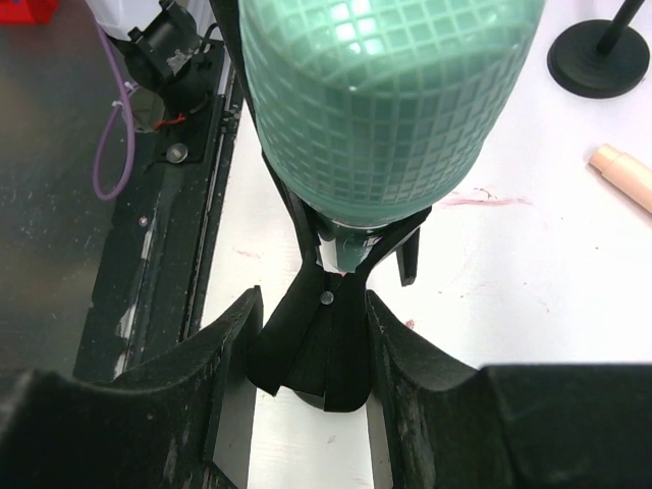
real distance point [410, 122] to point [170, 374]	2.6in
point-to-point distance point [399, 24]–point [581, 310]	16.8in
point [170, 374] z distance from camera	2.9in
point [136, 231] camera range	20.0in
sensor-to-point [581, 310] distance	15.9in
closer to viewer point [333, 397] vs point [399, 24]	point [399, 24]
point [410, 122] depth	3.1in
